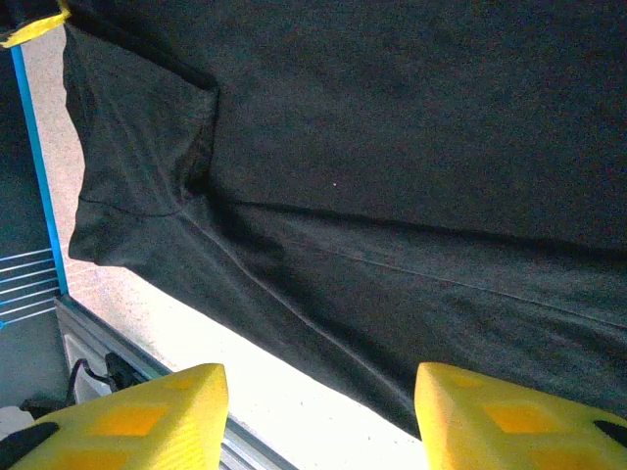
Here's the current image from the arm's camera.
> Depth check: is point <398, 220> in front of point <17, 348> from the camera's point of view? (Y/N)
Y.
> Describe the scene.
A large piece of black fabric, which looks like a garment, is spread over a pale surface. Two yellow gripper fingers reach in from the bottom edge, and another bit of yellow shows at the top left. Along the left side there is a dark area with a blue strip, some thin light bars and a dark cable.
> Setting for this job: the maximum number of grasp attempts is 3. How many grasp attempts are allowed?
At most 3 grasp attempts are allowed.
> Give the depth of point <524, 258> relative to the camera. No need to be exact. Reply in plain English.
Point <524, 258> sits about 17 cm away.
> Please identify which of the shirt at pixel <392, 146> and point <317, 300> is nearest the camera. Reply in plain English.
The shirt at pixel <392, 146> is nearer the lens.
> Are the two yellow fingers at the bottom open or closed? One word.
Open
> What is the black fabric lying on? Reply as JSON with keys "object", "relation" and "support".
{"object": "black fabric", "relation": "on", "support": "pale surface"}
